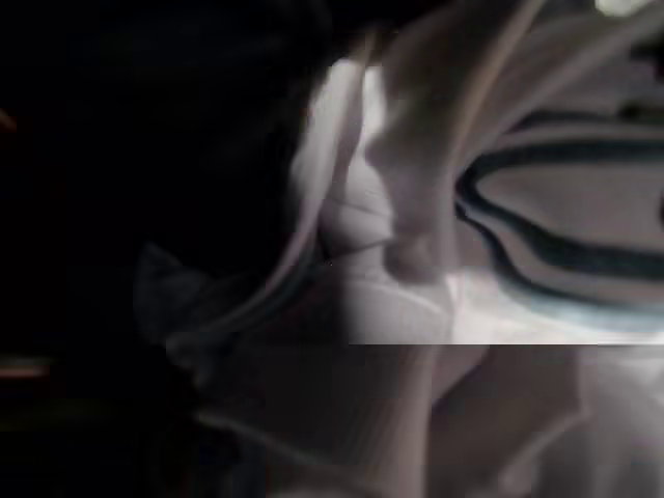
[INFO] pixel 555,176 observed depth: 92 millimetres
[INFO] spatial distance pixel 292,380 to pixel 265,427: 11 millimetres
[INFO] pixel 555,176 to pixel 653,113 straight line: 36 millimetres
[INFO] sensor-to-pixel 292,380 distance: 71 millimetres
